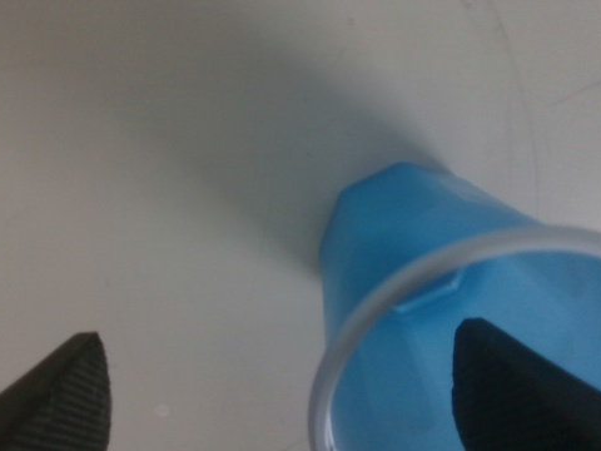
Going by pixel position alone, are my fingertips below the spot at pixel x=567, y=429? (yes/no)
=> no
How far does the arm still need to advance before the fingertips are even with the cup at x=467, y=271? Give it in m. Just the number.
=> 0.058
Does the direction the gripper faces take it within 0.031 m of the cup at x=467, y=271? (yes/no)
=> no
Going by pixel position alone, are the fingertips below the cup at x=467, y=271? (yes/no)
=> yes
